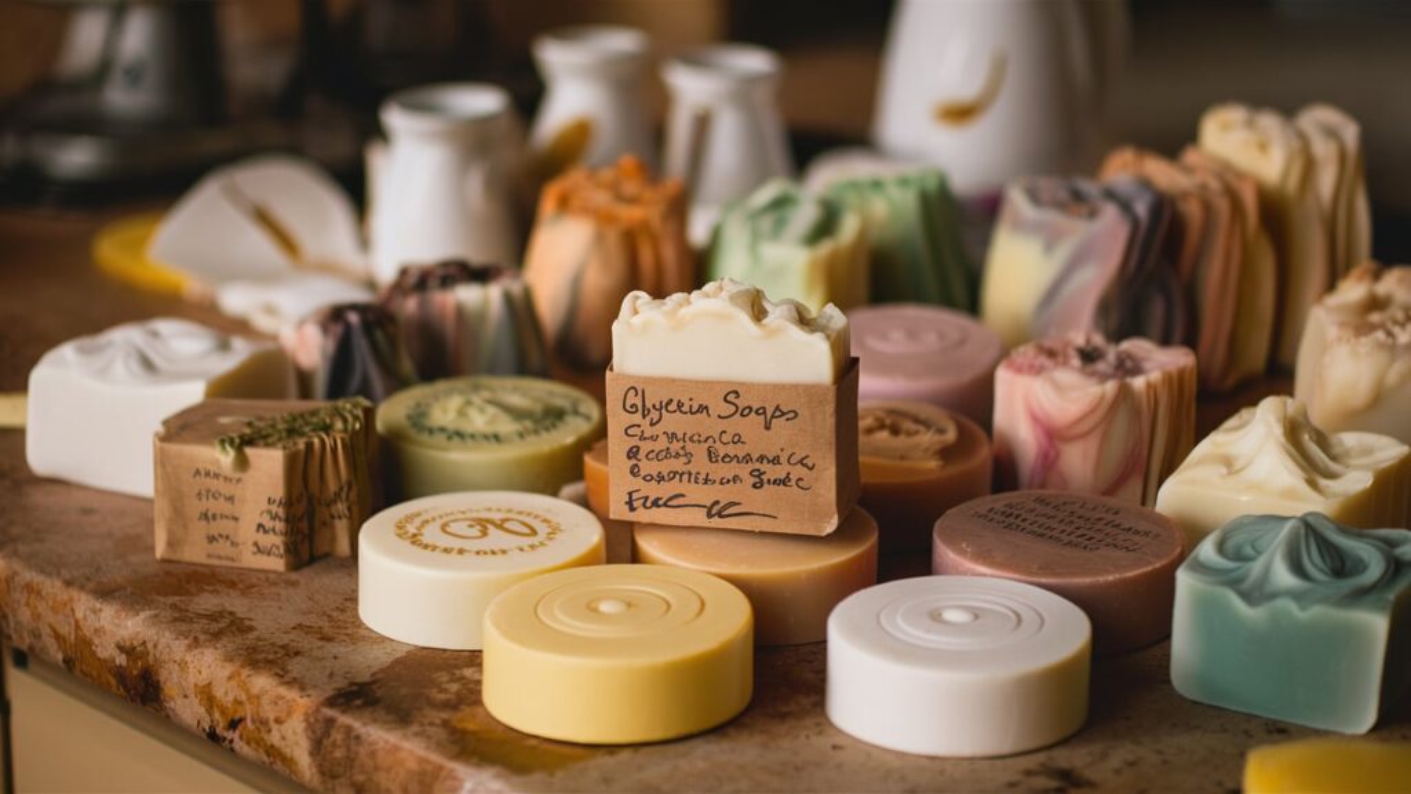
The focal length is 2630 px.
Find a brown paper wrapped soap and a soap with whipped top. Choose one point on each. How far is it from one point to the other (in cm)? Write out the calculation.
Brown paper wrapped soap: pixel (265, 480), depth ≈ 82.4 cm
Soap with whipped top: pixel (134, 394), depth ≈ 88.2 cm
Offset in the image plane ≈ 6.0 cm
Depth offset = 88.2 − 82.4 = 5.8 cm
Straight-line distance = √(offset in the image plane² + depth offset²) = √(6.0² + 5.8²) = 8.3 cm
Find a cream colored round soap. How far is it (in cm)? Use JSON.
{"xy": [618, 654], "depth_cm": 73.2}
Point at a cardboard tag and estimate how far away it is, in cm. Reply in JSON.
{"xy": [733, 452], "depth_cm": 78.5}
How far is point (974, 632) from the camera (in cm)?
74.1
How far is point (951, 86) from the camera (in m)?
1.184
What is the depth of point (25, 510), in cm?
88.6
